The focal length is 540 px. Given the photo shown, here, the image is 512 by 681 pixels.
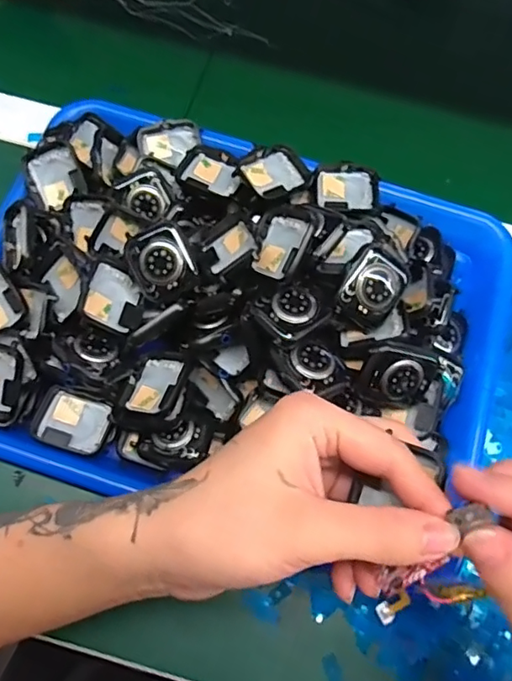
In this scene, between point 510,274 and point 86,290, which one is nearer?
point 86,290

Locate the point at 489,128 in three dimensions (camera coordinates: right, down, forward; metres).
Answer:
(0.210, -0.190, 0.491)

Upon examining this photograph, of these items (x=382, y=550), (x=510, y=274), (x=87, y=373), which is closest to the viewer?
(x=382, y=550)

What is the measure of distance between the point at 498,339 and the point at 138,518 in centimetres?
24.6

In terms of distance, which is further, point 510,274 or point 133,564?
point 510,274

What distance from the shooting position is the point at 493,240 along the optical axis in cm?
36.2

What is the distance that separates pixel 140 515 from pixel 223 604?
0.419 ft

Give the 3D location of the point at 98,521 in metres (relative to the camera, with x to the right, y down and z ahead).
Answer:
(-0.063, 0.073, 0.217)

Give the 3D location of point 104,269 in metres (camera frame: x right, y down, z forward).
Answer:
(-0.090, -0.042, 0.323)

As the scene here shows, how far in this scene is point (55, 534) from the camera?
0.727ft

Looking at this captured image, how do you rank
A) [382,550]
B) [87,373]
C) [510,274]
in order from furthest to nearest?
[510,274] → [87,373] → [382,550]

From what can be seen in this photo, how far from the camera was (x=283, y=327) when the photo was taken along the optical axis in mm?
298

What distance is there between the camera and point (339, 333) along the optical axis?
1.065 ft

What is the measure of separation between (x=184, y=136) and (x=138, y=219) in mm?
82

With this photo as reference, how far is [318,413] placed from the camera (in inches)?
8.70

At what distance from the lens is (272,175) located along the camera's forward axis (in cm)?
35.6

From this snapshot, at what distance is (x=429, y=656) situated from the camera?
30.3cm

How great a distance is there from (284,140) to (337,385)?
32.7cm

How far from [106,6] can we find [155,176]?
0.789 ft

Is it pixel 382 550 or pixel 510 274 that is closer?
pixel 382 550

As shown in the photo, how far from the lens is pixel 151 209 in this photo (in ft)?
1.144

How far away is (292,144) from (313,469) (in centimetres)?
40.0

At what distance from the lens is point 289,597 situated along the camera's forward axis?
1.021ft
